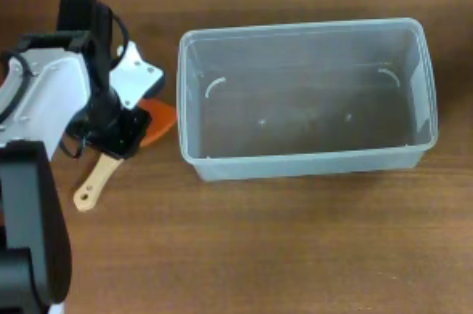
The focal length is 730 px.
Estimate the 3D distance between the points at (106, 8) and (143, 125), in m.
0.144
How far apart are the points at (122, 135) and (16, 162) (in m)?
0.358
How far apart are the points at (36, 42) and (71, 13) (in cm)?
9.1
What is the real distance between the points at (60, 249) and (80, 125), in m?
0.301
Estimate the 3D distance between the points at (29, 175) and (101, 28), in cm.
33.1
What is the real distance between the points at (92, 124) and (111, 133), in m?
0.044
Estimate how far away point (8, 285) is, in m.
0.522
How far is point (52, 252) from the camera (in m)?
0.533
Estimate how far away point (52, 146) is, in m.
0.608
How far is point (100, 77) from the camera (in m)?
0.731
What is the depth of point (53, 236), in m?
0.539
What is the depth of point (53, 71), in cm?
65.1
